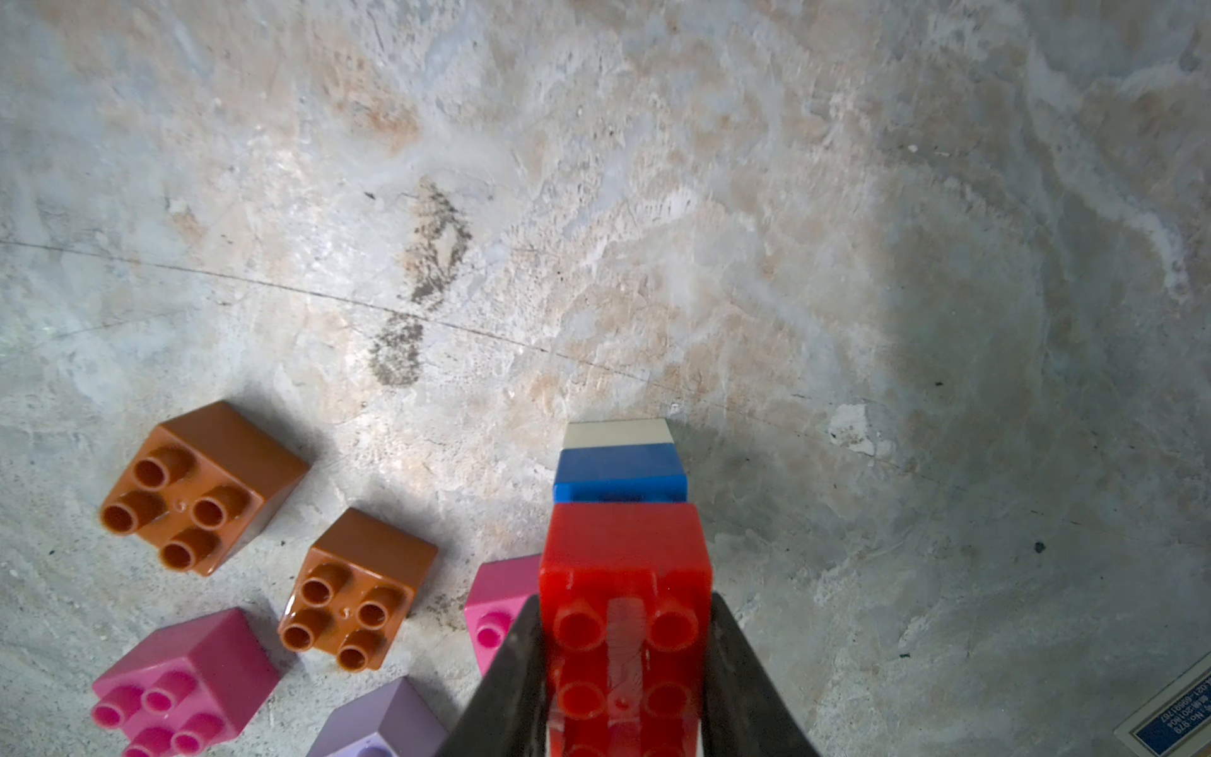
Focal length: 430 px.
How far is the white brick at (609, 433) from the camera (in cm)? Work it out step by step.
Actual size ≈ 3.1 cm
Opposite edges: (564, 436), (669, 430)
Size in pixels = √((669 − 564)² + (436 − 430)²) = 105 px
Distance = focal length × actual size / size in pixels = 430 × 3.1 / 105 = 12.7 cm
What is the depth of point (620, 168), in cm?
11.6
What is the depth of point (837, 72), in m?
0.113
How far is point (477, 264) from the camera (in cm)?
12.1
